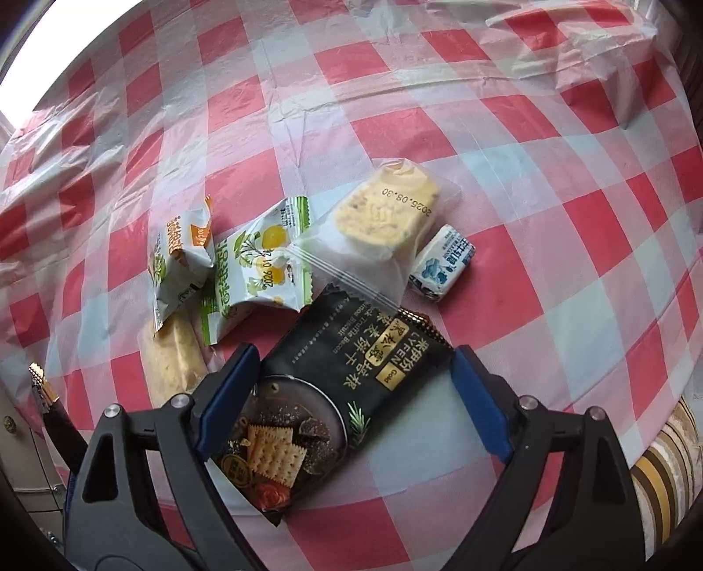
**Question:** What's the small blue-and-white sweet's width in m?
**Answer:** 0.021 m

**Question:** Need depth of the small blue-and-white sweet from the camera. Answer in m.
**Answer:** 0.117 m

